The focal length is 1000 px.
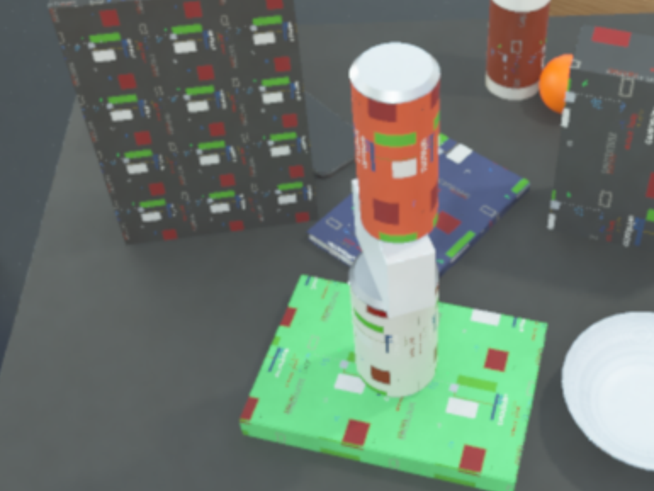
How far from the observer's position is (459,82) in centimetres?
109.0

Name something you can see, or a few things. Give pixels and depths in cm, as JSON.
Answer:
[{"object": "bottle", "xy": [518, 14], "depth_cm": 98.1}, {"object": "book", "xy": [406, 430], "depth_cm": 78.8}, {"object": "can", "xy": [391, 340], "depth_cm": 74.6}]

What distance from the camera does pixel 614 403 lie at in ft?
2.65

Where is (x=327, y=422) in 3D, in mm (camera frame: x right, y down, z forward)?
(1, 138, 799)

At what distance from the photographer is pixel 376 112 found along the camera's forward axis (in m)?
0.58

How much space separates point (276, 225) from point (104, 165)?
17.1cm

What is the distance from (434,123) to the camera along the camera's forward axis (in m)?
0.60

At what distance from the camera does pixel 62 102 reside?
2.50 m

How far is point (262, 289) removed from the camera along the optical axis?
0.92 metres

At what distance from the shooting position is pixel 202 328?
896 mm

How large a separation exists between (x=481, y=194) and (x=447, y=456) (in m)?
0.29

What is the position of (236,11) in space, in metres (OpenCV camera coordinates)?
(-0.070, -0.182, 0.780)

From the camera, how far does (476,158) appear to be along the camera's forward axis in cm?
99.4
